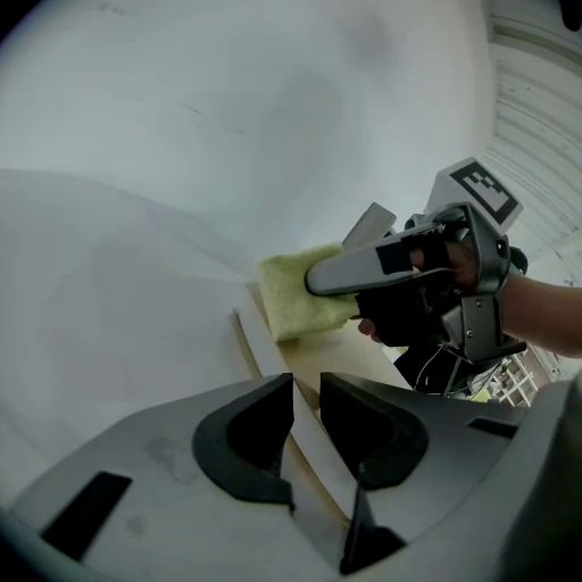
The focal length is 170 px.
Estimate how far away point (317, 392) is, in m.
0.11
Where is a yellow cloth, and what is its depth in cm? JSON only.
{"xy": [296, 312], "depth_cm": 13.4}
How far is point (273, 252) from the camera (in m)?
0.58
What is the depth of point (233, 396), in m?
0.07
